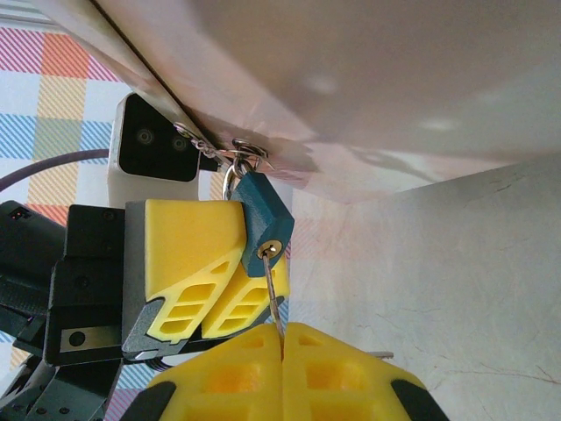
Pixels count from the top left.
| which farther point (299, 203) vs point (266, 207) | point (299, 203) |
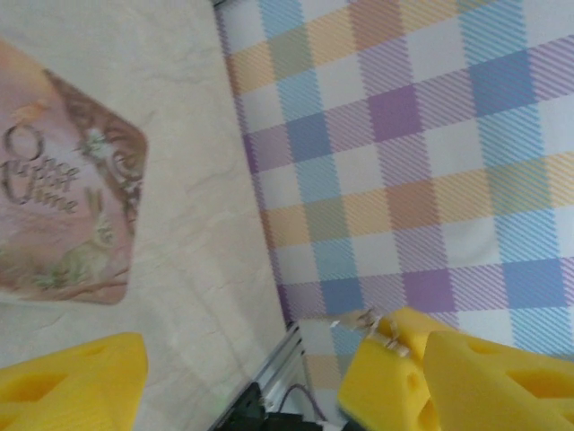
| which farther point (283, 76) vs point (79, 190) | point (283, 76) |
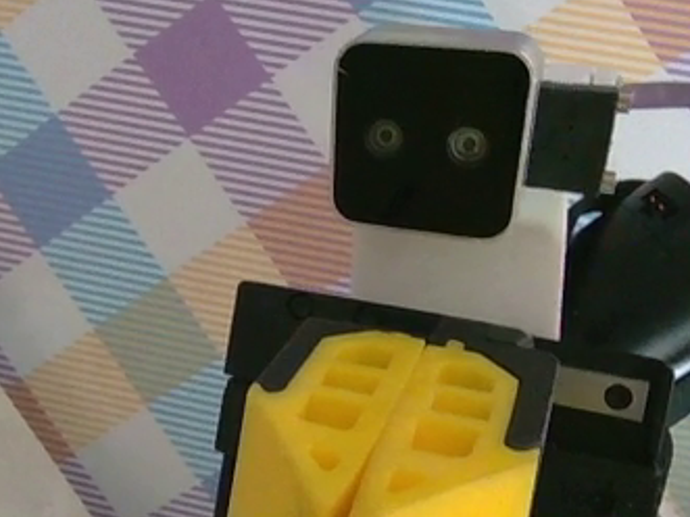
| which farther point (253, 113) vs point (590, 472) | point (253, 113) |
